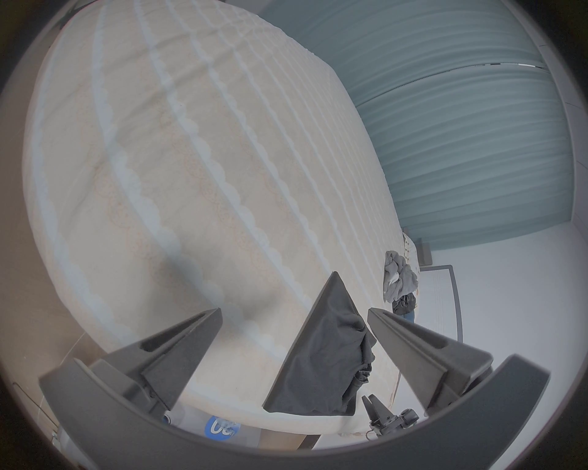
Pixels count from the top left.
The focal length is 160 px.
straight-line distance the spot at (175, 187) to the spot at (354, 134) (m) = 0.754
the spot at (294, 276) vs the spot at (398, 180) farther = spot at (398, 180)
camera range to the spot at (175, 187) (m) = 0.113
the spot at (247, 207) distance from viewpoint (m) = 0.167
